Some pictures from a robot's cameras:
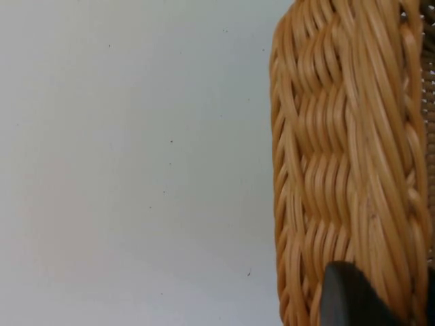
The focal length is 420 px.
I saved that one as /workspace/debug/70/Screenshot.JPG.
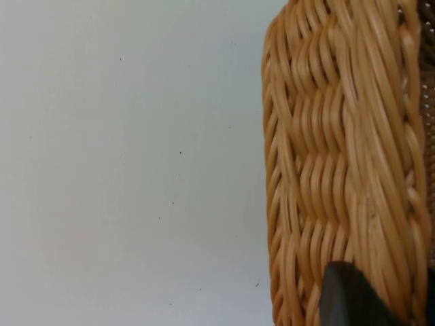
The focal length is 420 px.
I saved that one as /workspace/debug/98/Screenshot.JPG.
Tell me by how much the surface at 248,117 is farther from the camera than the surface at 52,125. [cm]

Approximately 6.0 centimeters

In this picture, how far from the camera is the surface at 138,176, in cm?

Approximately 26.5 centimeters

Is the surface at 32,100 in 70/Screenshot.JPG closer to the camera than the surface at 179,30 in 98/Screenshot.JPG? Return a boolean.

True

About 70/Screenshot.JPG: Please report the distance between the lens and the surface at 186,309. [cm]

Approximately 27.1 centimeters

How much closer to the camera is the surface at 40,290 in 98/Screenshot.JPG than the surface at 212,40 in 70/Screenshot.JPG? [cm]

6.2 centimeters

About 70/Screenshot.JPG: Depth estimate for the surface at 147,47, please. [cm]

Approximately 27.3 centimeters

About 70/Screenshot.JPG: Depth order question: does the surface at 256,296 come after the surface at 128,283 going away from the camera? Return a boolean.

True

